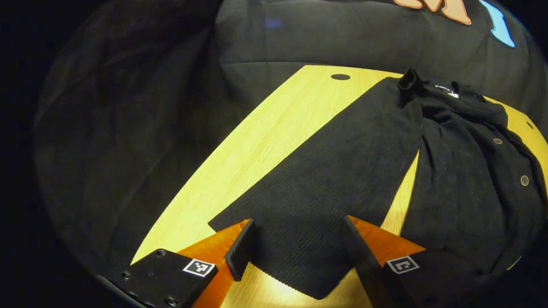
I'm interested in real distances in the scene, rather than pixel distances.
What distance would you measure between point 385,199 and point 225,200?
0.501ft

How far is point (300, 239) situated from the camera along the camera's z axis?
0.418 feet

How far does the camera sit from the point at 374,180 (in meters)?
0.154

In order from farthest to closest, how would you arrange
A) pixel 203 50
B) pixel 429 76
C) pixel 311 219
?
pixel 203 50
pixel 429 76
pixel 311 219

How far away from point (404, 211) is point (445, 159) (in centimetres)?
10.0

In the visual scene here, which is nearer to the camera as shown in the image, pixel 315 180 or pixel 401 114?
pixel 315 180

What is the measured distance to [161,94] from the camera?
43.6 centimetres

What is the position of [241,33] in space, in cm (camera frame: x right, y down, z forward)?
(-15.9, -56.6, 57.7)

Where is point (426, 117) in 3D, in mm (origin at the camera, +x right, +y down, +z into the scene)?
(236, -63, 197)

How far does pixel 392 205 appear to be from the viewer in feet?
0.428

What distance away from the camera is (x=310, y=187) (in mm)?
165

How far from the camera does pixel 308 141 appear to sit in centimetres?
21.6

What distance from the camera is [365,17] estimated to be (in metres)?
0.375

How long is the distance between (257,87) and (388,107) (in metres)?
0.605

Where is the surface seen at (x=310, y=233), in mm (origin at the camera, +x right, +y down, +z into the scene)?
(28, 74, 130)

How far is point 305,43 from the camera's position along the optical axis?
1.760 feet

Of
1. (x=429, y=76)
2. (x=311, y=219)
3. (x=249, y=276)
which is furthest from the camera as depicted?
(x=429, y=76)

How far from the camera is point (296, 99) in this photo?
31.7cm

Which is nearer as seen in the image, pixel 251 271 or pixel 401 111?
pixel 251 271

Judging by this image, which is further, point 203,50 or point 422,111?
point 203,50

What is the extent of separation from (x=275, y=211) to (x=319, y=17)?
0.699 m

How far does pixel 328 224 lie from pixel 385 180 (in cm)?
7.7

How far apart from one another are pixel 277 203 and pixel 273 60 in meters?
0.664
